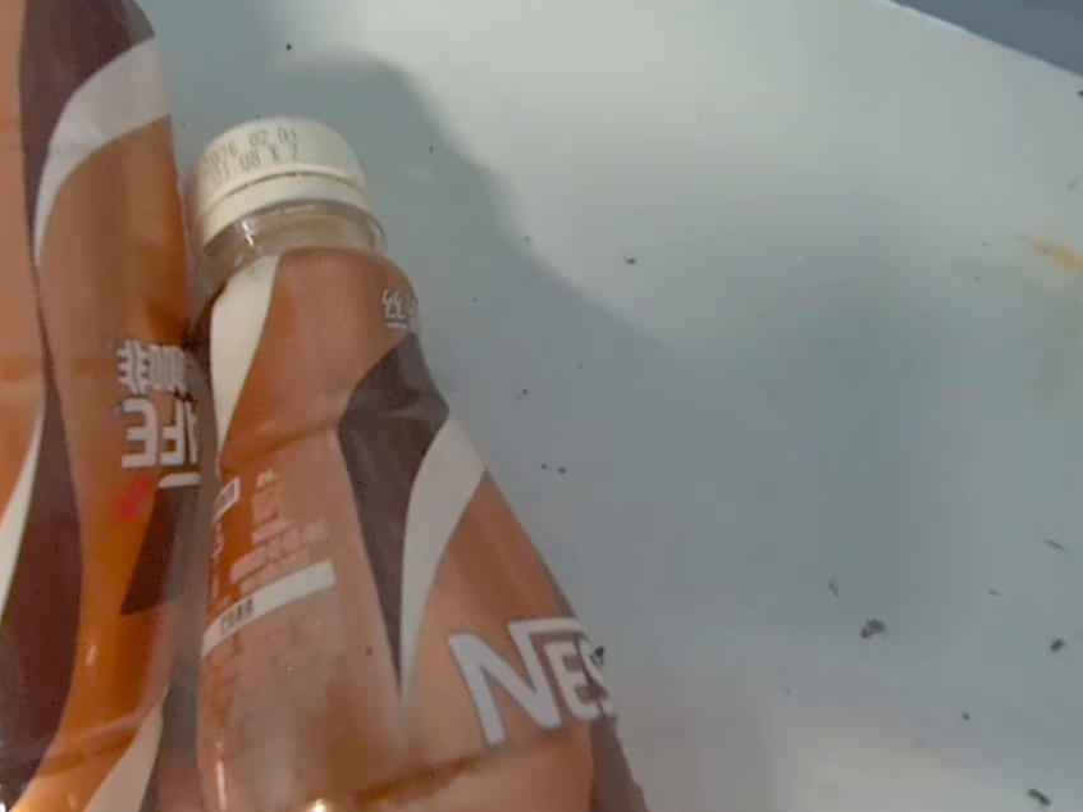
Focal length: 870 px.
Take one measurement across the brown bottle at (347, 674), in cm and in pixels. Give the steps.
True span ≈ 4.9 cm
Edge pixels: (199, 721), (568, 605)
Apparent span = √((568 - 199)² + (721 - 605)²) = 387 px
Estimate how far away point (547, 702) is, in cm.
10.4
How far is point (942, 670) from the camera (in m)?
0.147
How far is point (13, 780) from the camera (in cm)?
11.7
